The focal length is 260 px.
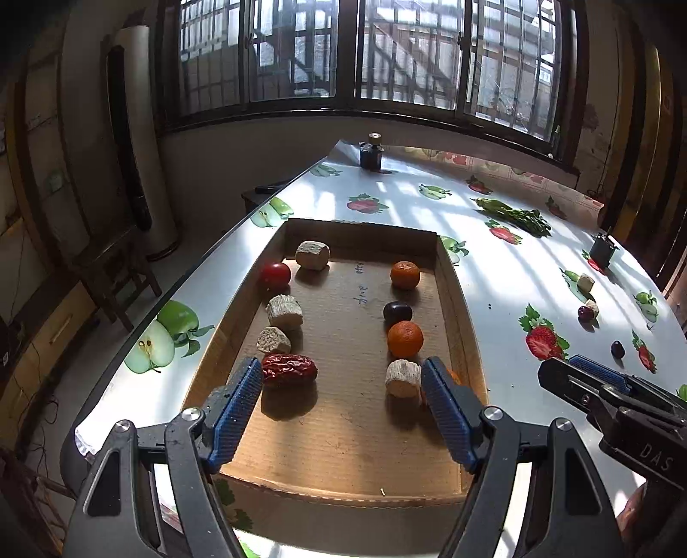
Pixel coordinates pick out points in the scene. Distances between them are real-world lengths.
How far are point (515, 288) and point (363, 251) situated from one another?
214 millimetres

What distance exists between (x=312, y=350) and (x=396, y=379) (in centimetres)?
8.1

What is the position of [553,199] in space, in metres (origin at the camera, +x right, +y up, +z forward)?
(0.625, 0.266, 0.564)

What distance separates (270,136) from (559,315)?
149.1 centimetres

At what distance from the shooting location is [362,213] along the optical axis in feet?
1.422

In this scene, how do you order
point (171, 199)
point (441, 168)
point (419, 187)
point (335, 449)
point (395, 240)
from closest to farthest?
point (335, 449)
point (395, 240)
point (419, 187)
point (441, 168)
point (171, 199)

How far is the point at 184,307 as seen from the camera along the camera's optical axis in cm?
23.8

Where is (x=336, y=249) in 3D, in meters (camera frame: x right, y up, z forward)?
(-0.007, 0.052, 0.341)

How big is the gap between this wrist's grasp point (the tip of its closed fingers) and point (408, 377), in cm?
7.0

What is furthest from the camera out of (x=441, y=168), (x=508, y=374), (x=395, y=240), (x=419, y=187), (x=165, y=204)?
(x=165, y=204)

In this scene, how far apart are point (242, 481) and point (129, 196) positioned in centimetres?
185.9

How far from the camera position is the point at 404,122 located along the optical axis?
107.5cm

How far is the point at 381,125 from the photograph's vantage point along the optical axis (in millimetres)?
1114

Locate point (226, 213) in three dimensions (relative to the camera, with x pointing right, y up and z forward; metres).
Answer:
(-0.791, 0.522, 1.635)

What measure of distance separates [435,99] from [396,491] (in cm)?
155.2

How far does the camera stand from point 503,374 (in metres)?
0.207

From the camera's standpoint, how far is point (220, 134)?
1273 millimetres

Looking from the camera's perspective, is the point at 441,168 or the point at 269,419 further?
the point at 441,168

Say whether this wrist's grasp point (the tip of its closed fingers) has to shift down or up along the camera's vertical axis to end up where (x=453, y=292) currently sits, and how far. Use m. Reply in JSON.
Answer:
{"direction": "up", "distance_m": 0.031}

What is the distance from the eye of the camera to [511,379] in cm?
20.3

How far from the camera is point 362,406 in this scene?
0.187 m

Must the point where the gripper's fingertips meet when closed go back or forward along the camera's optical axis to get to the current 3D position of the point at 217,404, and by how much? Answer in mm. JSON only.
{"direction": "back", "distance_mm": 52}

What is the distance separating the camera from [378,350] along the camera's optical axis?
226 millimetres

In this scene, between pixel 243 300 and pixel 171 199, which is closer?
pixel 243 300

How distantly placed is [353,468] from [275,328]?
124mm

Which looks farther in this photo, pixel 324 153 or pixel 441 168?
pixel 324 153

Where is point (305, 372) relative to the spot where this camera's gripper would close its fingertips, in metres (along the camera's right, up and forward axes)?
(-0.027, -0.026, 0.056)
